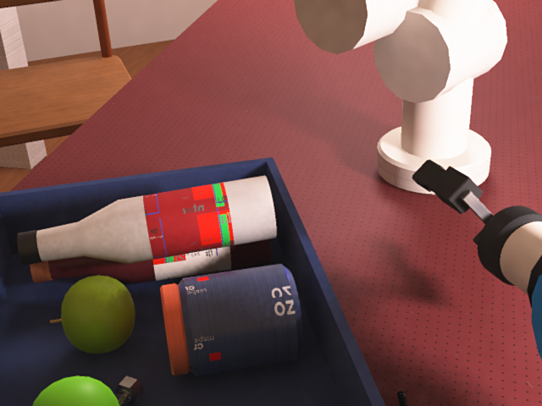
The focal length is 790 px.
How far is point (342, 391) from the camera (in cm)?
62.0
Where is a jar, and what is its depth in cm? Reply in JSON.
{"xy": [232, 320], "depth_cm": 62.5}
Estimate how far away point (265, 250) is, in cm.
77.5
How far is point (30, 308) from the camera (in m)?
0.761
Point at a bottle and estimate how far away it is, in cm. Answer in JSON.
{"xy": [161, 225], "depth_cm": 70.1}
